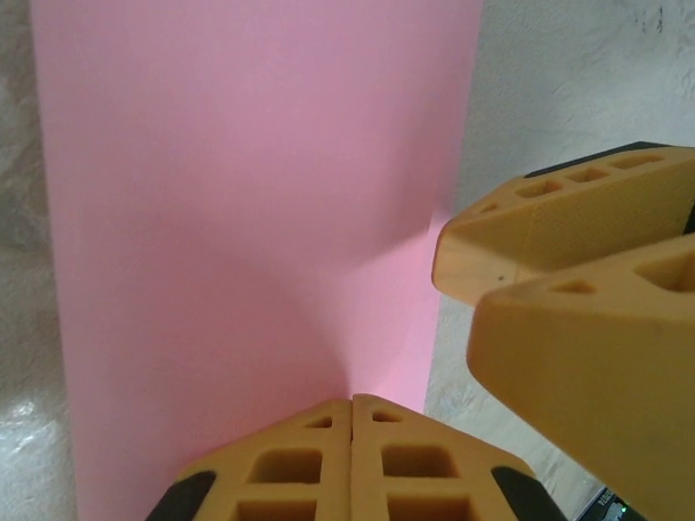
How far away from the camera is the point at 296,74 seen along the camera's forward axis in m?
0.10

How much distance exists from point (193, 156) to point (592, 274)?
0.243 ft

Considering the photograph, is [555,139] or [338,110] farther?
[555,139]

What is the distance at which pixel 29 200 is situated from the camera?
72mm

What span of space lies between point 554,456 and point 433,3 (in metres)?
0.29

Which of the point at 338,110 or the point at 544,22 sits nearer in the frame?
the point at 338,110

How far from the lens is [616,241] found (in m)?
0.10

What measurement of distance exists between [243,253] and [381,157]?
0.04m

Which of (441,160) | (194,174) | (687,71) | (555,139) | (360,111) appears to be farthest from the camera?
(687,71)

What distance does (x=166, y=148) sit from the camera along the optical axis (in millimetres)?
83

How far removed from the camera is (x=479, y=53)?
130 mm

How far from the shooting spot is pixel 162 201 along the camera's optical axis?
0.282 feet

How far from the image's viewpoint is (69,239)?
7.8 centimetres

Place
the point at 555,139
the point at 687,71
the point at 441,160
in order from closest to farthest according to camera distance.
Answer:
1. the point at 441,160
2. the point at 555,139
3. the point at 687,71

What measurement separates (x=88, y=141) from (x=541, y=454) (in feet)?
0.97

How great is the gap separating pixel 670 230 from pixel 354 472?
0.09 meters

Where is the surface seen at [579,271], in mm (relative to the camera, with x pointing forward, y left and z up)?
(69, -36, -2)

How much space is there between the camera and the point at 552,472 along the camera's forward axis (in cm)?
30.2

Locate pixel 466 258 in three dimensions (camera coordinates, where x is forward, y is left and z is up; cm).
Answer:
(10.2, -2.7, 0.1)

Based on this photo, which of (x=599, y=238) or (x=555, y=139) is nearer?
(x=599, y=238)

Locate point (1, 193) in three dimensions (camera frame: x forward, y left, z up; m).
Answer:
(0.070, 0.055, 0.011)

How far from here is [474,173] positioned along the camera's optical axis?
14.6cm
